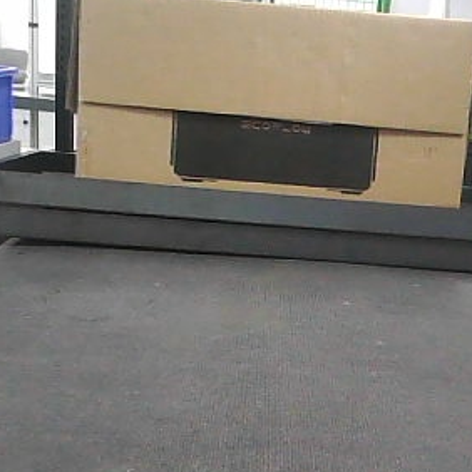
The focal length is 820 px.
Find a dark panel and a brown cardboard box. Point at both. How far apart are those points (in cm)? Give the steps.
Dark panel: pixel (273, 151), depth ≈ 94.6 cm
Brown cardboard box: pixel (268, 57), depth ≈ 92.2 cm
Difference across the image ≈ 10.0 cm
Depth difference = 94.6 - 92.2 = 2.4 cm
Total distance = sqrt(difference across the image^2 + depth difference^2) = sqrt(10.0^2 + 2.4^2) = 10.3 cm
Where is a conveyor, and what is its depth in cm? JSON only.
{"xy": [268, 352], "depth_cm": 66.9}
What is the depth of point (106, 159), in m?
0.943
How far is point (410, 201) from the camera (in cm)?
96.3
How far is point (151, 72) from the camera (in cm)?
92.4
